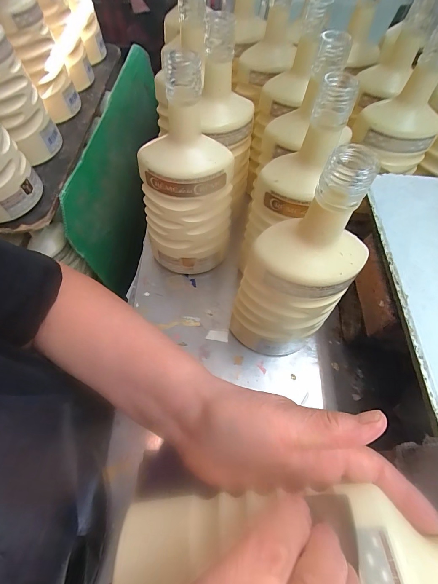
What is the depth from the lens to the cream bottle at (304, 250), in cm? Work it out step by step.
Edges: (375, 157), (244, 345)
True size across the line of sight: about 21.9 cm
Apparent size = sqrt((375 - 244)^2 + (345 - 157)^2) = 229 px
Focal length: about 300 px
Distance = focal length * true size / apparent size = 300 * 21.9 / 229 = 28.7 cm
